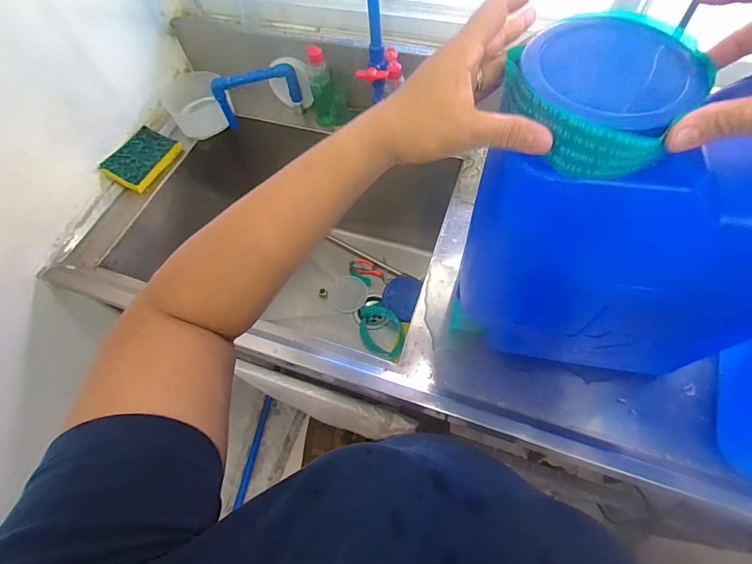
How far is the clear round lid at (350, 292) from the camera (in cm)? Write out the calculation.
Opposite edges: (327, 294), (367, 294)
Actual size across the view ≈ 11.5 cm
Size in the image = 367 - 327 = 40 px
Focal length ≈ 380 px
Distance = focal length × actual size / size in the image = 380 × 11.5 / 40 = 109.2 cm
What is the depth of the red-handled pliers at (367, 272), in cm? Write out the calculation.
Opposite edges: (350, 261), (383, 282)
Actual size across the view ≈ 11.6 cm
Size in the image = √((383 - 350)² + (282 - 261)²) = 39 px
Distance = focal length × actual size / size in the image = 380 × 11.6 / 39 = 113.0 cm
